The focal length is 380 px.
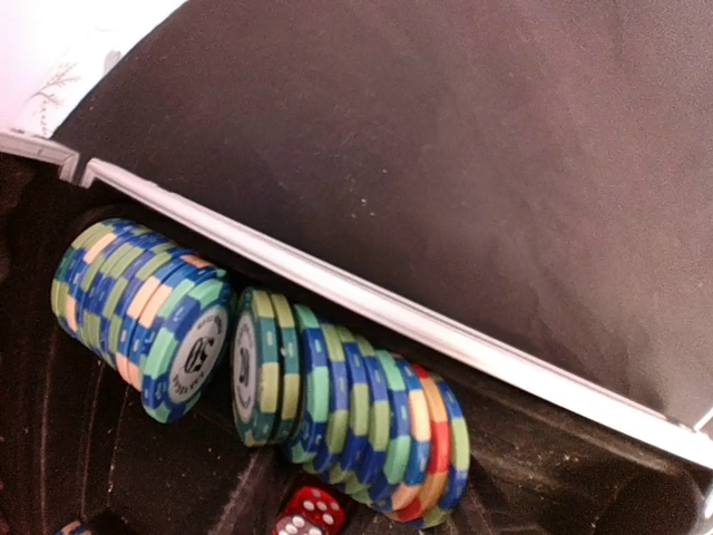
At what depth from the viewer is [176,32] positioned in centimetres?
12.4

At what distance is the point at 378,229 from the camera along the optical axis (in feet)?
0.362

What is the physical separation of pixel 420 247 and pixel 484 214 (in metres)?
0.021

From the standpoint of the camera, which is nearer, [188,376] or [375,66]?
[188,376]

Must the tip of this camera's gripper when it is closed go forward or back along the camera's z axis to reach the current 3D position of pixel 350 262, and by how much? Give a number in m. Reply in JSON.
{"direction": "forward", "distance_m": 0.018}

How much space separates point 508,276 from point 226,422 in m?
0.098

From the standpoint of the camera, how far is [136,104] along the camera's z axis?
12.6 centimetres

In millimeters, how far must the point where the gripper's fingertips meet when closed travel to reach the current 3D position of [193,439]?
60

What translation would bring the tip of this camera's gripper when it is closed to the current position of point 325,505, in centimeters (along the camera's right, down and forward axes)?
(-0.8, 1.8, 0.0)

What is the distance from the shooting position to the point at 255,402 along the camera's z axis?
0.072 m

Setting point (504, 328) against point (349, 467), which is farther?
point (504, 328)

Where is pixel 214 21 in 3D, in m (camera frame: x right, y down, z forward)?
(-0.054, -0.094, 0.121)

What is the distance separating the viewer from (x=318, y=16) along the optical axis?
0.114m

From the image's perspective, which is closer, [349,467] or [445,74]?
[349,467]

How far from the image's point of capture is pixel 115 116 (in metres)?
0.128

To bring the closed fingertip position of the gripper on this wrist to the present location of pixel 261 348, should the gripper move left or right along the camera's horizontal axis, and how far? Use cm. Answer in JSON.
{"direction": "left", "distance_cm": 1.9}

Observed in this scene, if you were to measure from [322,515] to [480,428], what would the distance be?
0.052 m

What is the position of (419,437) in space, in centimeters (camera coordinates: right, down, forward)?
(1.3, 3.5, 7.0)

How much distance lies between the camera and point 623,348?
97mm

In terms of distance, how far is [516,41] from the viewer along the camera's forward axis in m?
0.103

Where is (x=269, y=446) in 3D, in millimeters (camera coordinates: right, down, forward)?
(-19, 42, 79)

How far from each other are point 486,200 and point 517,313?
0.034 metres

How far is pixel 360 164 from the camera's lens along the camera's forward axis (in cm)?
11.1

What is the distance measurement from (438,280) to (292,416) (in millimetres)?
57

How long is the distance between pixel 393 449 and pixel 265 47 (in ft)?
0.422
